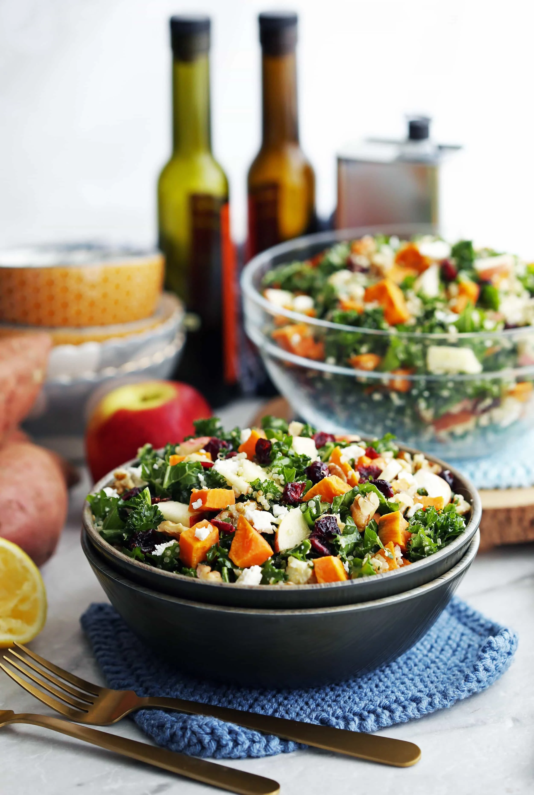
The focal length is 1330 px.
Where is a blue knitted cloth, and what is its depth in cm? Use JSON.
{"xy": [342, 703], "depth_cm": 58.9}
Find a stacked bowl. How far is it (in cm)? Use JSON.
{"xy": [282, 611], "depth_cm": 54.9}
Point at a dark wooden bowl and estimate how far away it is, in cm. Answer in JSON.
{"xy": [294, 593], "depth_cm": 55.0}
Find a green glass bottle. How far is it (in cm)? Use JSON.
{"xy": [199, 220], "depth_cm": 93.7}
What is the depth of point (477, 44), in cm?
102.4
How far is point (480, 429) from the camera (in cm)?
77.0
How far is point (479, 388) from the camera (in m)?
0.749
